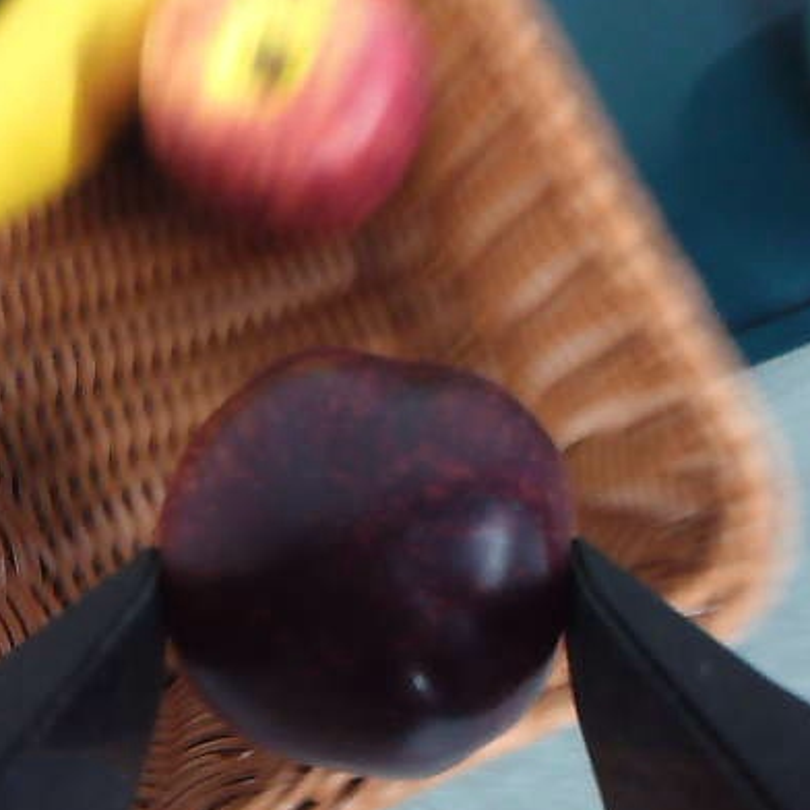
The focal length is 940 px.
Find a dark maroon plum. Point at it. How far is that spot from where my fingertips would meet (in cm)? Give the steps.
Where the fingertips would meet: at (376, 571), depth ≈ 12.3 cm
Dark maroon plum: at (368, 519), depth ≈ 10.9 cm
Forward = object depth - fingertip depth = 10.9 - 12.3 = -1.4 cm
Right of the fingertips ≈ -0.1 cm
Down from the fingertips ≈ -1.0 cm
Distance = sqrt(forward^2 + right^2 + down^2) = sqrt((-1.4)^2 + (-0.1)^2 + (-1.0)^2) = 1.7 cm
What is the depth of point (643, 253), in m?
0.214
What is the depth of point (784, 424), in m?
0.270
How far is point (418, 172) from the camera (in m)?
0.261
